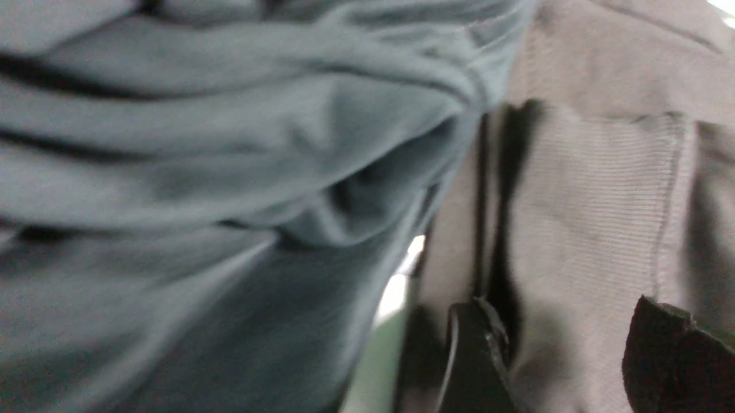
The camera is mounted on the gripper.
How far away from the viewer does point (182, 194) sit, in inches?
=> Depth: 3.0 in.
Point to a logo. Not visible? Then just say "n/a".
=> n/a
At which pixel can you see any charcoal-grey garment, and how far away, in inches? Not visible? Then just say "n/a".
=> (173, 172), 3.0 in
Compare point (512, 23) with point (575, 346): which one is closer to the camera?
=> It looks like point (512, 23) is nearer.
